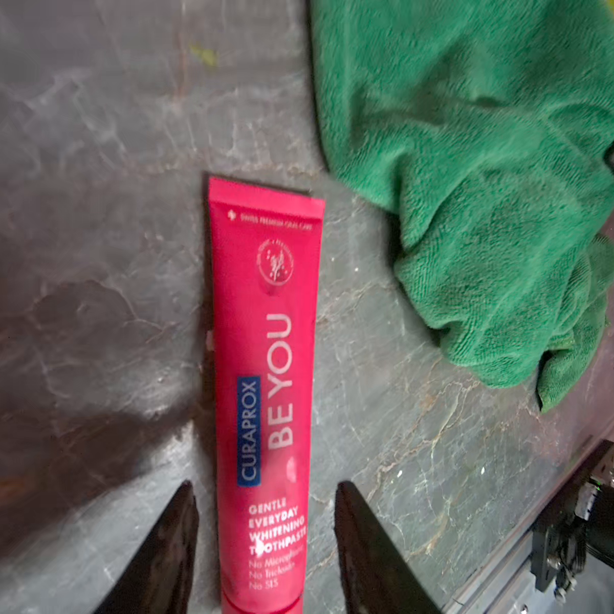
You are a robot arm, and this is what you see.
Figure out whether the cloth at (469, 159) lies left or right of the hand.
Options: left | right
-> right
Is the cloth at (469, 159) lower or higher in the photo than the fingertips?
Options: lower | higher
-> higher
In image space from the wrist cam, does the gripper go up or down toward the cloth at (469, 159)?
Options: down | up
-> up
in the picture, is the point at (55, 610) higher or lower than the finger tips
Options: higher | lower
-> lower
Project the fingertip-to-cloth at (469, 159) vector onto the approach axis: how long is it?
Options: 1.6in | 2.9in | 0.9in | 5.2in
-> 2.9in
